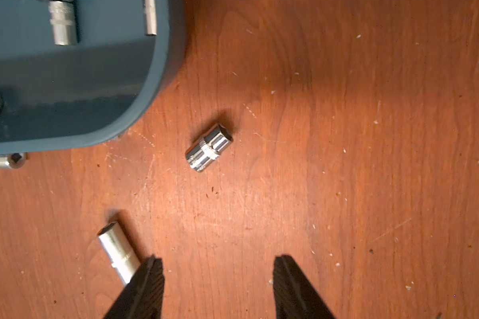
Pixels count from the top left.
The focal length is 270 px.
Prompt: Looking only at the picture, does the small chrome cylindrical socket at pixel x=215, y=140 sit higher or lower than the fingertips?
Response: Higher

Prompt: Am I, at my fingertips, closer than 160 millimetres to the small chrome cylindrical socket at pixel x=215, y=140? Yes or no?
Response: Yes

